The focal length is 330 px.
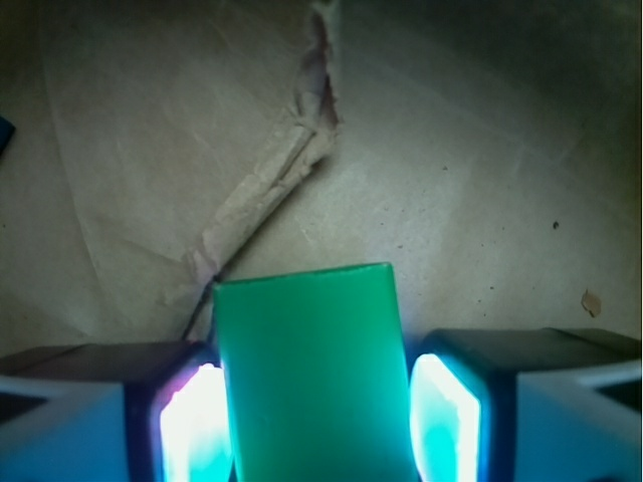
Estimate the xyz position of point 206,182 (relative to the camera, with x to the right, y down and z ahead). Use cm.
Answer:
(-1.9, -1.2, 6.4)

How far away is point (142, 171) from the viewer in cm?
6.4

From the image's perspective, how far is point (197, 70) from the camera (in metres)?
0.066

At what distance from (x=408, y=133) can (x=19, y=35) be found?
9.0cm

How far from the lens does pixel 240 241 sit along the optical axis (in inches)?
2.52

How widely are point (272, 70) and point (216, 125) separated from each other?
0.017 metres

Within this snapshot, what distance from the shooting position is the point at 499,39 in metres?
0.072

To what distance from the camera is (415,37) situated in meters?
0.071

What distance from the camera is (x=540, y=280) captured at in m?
0.074

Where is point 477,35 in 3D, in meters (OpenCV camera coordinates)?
(0.040, -0.048, 0.072)

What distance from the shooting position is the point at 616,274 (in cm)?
7.6

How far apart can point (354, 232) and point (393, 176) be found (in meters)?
0.016

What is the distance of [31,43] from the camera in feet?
0.211

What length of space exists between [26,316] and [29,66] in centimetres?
5.3

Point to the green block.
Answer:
[312,372]
